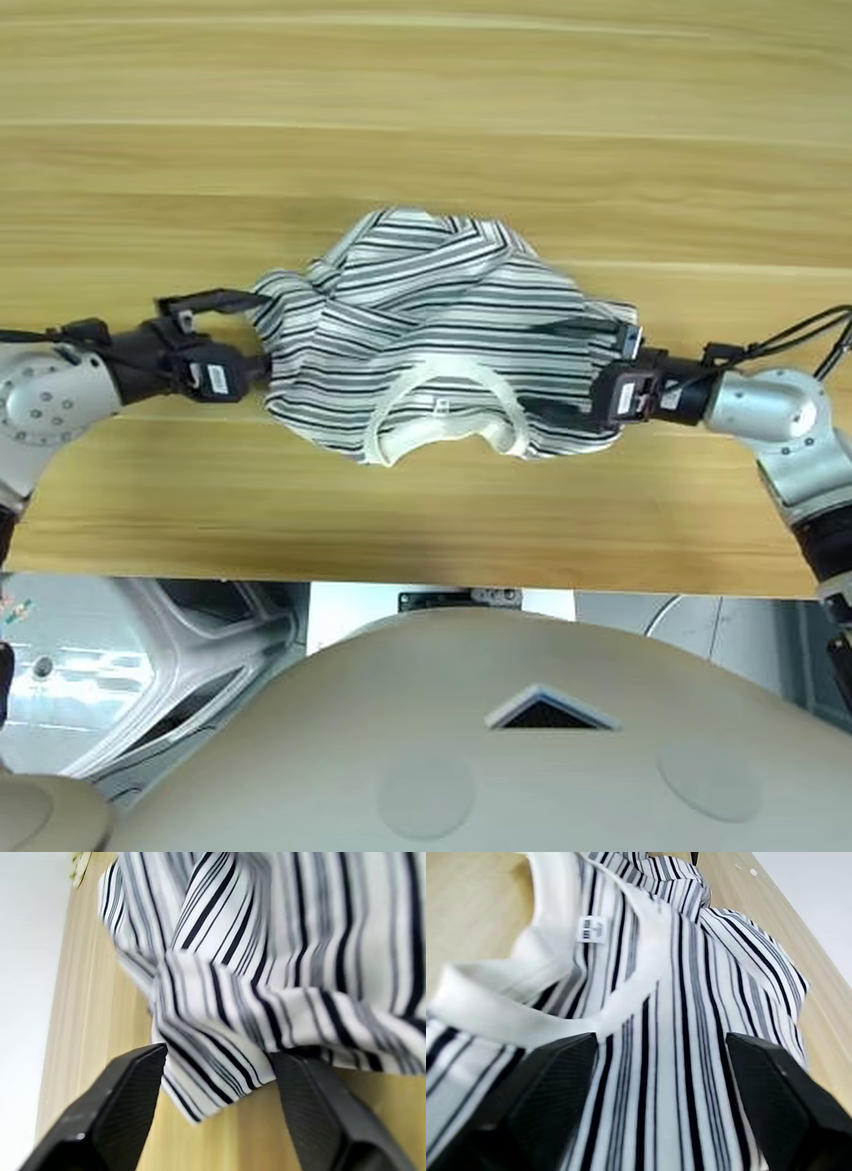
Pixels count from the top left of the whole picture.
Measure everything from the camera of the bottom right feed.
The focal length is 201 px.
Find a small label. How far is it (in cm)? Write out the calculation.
Position in the image: (592, 928)
Edges: (578, 929), (604, 929)
Span in the image = 604 - 578 = 26 px
Physical span ≈ 1.8 cm
Distance from the camera = focal length × physical span / span in the image = 201 × 1.8 / 26 = 13.9 cm
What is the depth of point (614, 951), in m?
0.142
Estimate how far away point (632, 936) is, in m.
0.150
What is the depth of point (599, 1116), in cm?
9.4
